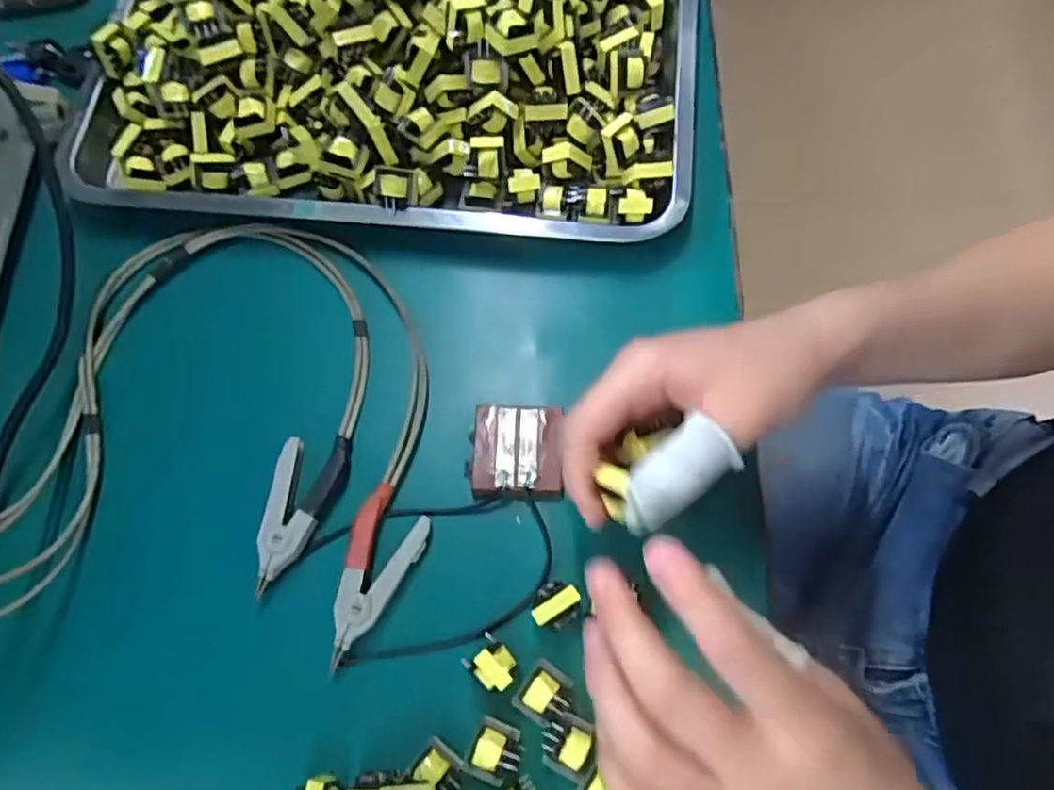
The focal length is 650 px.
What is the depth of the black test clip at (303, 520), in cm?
34.6
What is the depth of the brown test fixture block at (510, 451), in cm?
35.2
